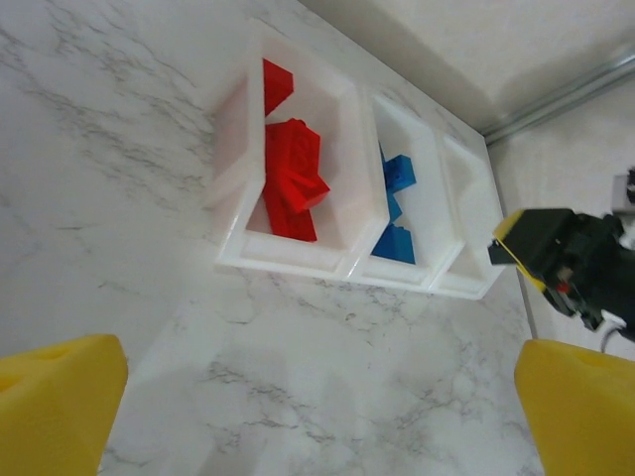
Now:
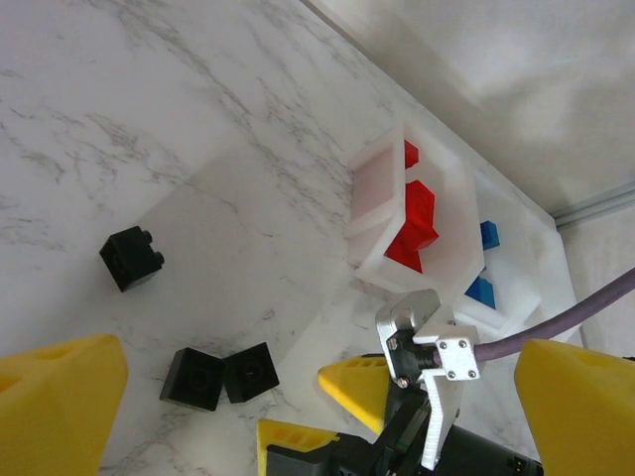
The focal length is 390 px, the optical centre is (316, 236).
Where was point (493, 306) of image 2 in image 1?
[411, 260]
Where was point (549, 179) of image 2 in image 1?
[475, 93]
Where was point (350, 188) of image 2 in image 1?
[210, 138]
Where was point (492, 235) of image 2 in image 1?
[407, 172]
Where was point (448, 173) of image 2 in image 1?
[341, 101]
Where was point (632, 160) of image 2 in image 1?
[560, 61]
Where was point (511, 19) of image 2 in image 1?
out of view
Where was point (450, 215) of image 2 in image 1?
[346, 157]
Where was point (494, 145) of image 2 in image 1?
[410, 58]
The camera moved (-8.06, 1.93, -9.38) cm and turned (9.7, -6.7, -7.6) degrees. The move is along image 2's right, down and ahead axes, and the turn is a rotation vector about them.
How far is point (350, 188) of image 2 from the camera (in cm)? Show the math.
In image 1: (210, 138)
Lens distortion: small
Corrected for the turn = (210, 138) rotated by (-9.7, 6.7, 7.6) degrees = (269, 198)
Disparity in x = 269 - 350 = -81 px
Pixels from centre = 269 - 316 = -47 px
Depth = (focal length * move right - pixels from centre * move ahead) / disparity = (390 * (-8.06) - (-47) * (-9.38)) / (-81) = (-3143.4 - 440.86) / (-81) = -3584.26 / (-81) = 44.3 cm
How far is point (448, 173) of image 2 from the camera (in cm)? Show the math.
In image 1: (341, 101)
Lens distortion: small
Corrected for the turn = (341, 101) rotated by (-9.7, 6.7, 7.6) degrees = (398, 177)
Disparity in x = 398 - 448 = -50 px
Pixels from centre = 398 - 316 = 82 px
Depth = (focal length * move right - pixels from centre * move ahead) / disparity = (390 * (-8.06) - 82 * (-9.38)) / (-50) = (-3143.4 - (-769.16)) / (-50) = -2374.24 / (-50) = 47.5 cm
